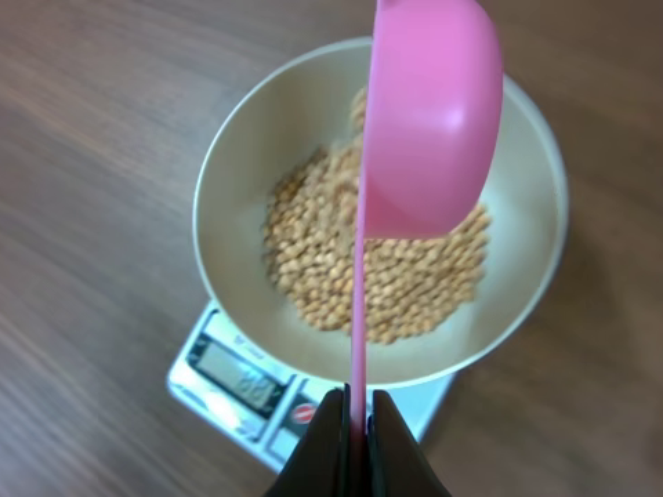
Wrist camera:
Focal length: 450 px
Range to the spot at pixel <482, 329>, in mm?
199 millimetres

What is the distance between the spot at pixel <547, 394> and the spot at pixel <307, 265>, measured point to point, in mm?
161 millimetres

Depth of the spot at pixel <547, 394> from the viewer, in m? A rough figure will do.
0.26 metres

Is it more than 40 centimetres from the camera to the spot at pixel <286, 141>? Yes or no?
No

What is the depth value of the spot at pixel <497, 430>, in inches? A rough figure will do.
10 inches

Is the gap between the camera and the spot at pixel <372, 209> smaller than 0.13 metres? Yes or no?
Yes

